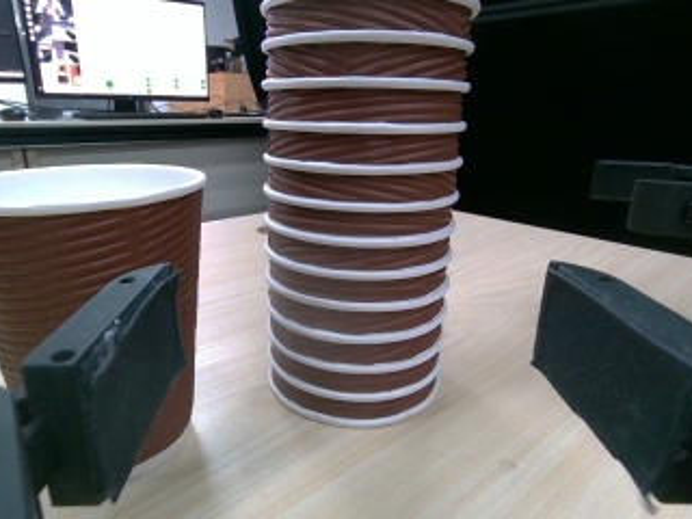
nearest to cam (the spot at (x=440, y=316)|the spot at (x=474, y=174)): The spot at (x=440, y=316)
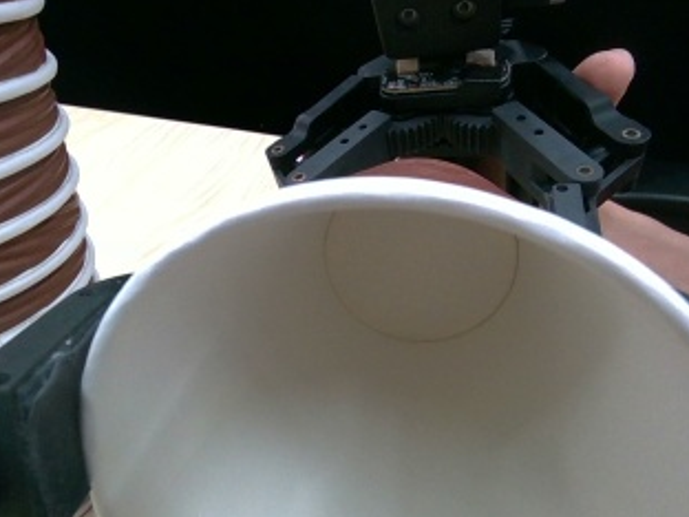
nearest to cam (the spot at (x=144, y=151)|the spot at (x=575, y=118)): The spot at (x=575, y=118)
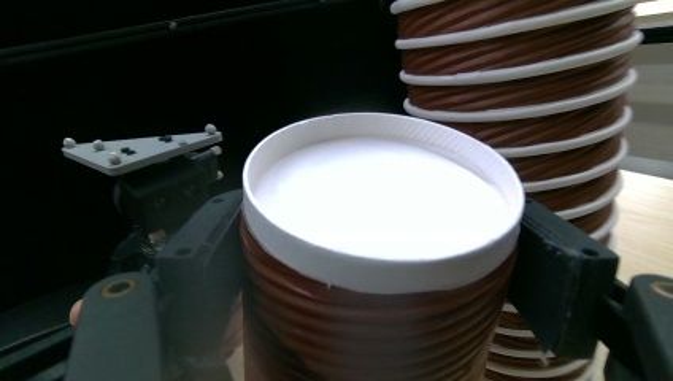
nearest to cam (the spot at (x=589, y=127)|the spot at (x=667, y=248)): The spot at (x=589, y=127)
